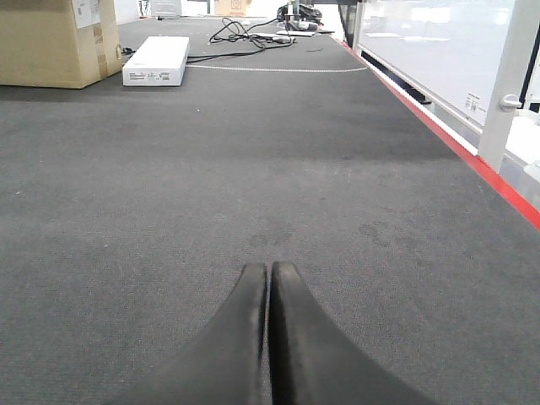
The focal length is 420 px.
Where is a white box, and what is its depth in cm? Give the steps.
Pixel: (158, 63)
Edge pixels: (128, 61), (186, 61)
Size in the image = 186 - 128 = 58 px
True size ~ 14.7 cm
Depth = focal length * true size / size in the image = 420 * 14.7 / 58 = 106.4 cm
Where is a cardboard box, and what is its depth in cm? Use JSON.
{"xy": [61, 42], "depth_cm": 94.2}
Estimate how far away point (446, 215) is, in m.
0.49
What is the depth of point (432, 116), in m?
0.86
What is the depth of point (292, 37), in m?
1.98
